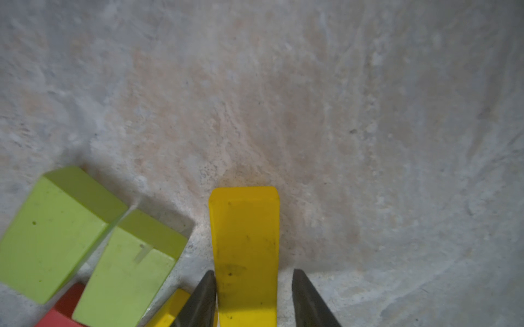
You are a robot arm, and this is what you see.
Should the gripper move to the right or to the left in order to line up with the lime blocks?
left
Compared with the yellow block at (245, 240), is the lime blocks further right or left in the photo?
left
